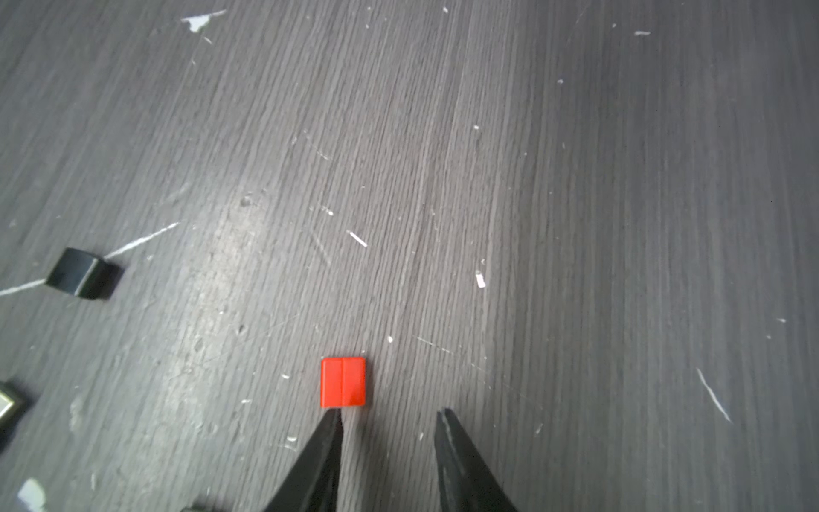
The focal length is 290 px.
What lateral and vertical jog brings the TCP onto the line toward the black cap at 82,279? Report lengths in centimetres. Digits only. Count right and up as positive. [-11.7, 3.4]
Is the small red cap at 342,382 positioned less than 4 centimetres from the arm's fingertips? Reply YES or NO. YES.
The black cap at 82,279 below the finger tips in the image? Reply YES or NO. NO.
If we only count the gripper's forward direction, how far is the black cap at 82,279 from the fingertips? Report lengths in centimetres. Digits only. 2.8
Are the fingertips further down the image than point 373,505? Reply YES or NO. NO.
